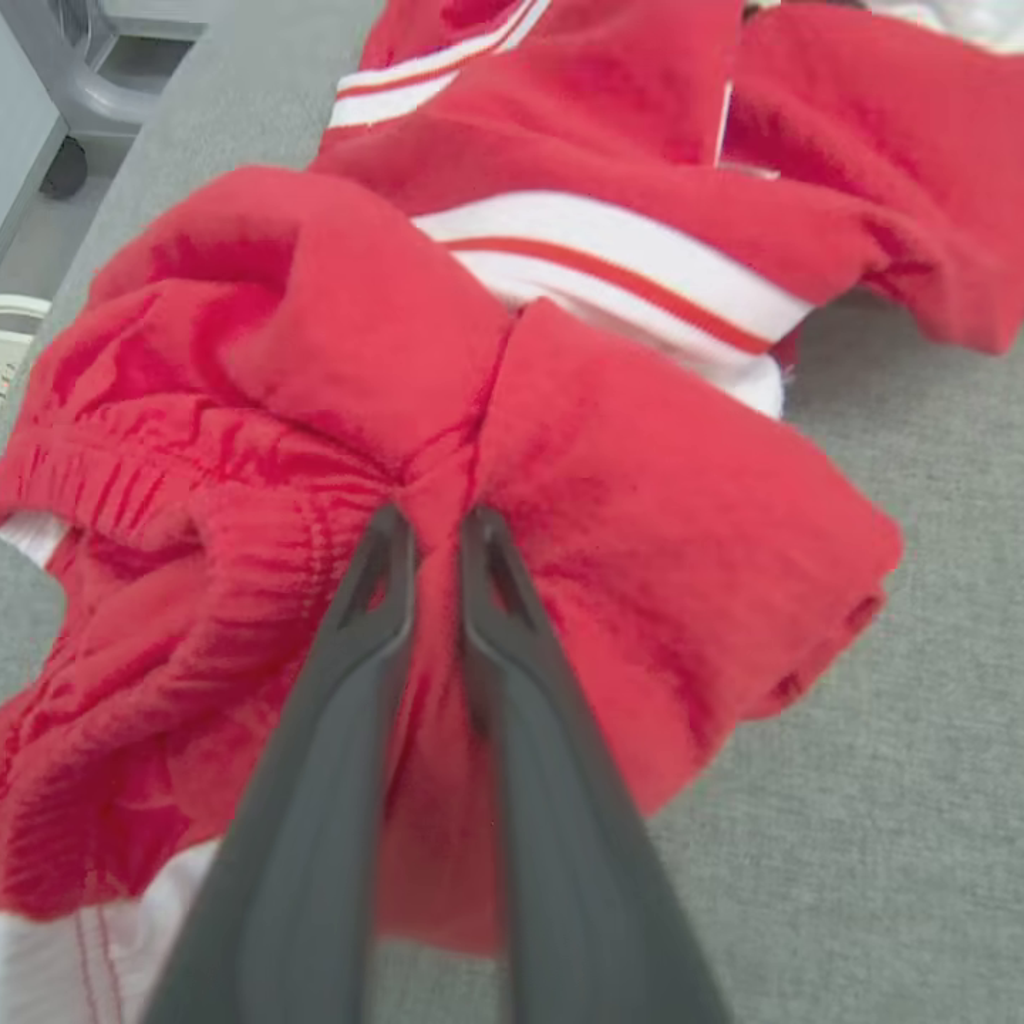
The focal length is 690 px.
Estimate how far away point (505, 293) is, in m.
0.14
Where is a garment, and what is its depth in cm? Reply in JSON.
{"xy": [666, 168], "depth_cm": 14.0}
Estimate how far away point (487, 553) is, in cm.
9.7
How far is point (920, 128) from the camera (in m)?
0.16
